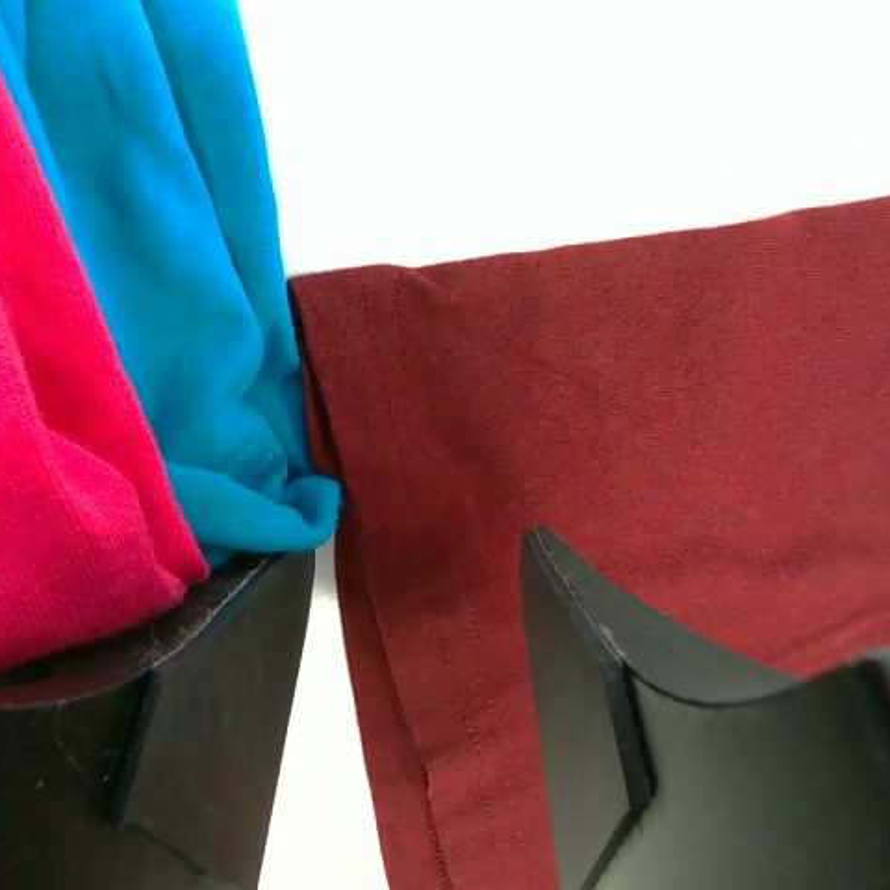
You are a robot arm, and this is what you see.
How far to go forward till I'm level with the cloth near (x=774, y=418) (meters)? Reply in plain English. Measured along the approach axis, the fingertips are short of the cloth near (x=774, y=418) by 0.037 m.
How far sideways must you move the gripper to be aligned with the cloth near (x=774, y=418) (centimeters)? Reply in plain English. The TCP must translate sideways to align with the cloth near (x=774, y=418), by 8.6 cm right.
